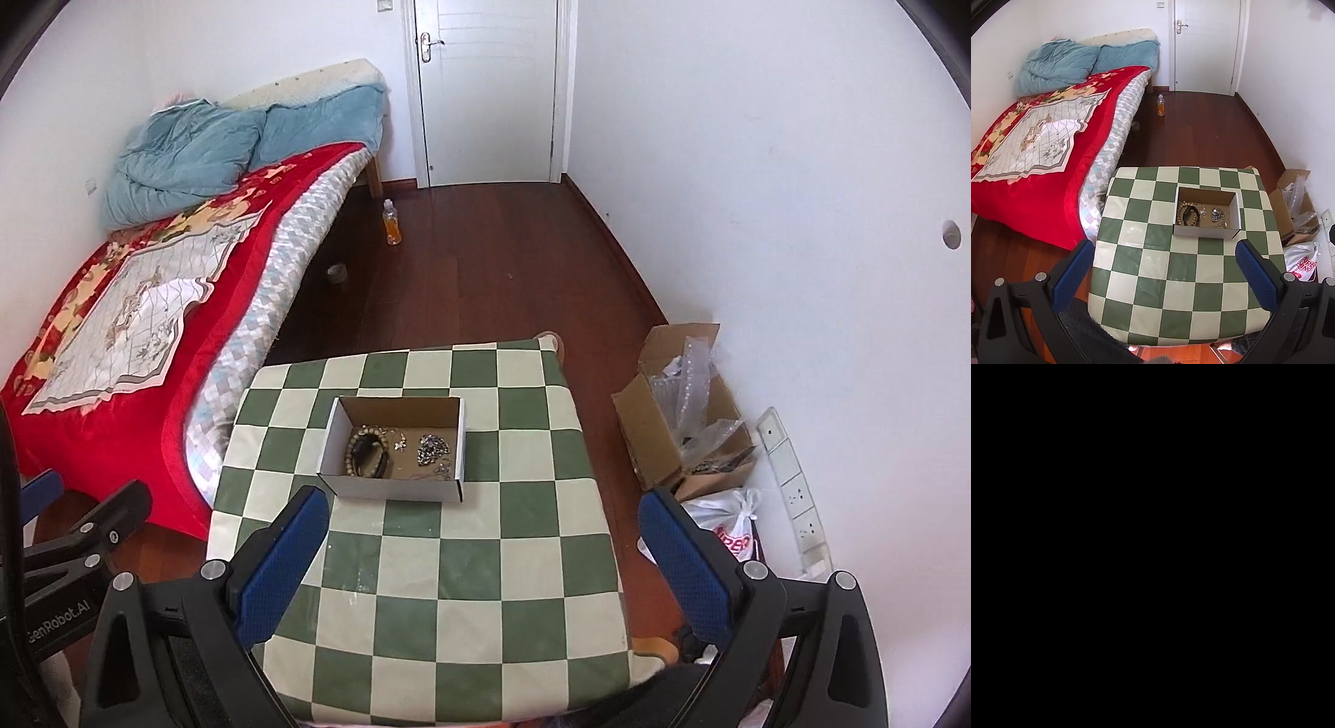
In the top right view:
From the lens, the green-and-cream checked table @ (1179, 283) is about 369 millimetres away.
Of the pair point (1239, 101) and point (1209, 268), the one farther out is point (1239, 101).
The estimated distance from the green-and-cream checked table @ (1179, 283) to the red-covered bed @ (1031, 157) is 813 millimetres.
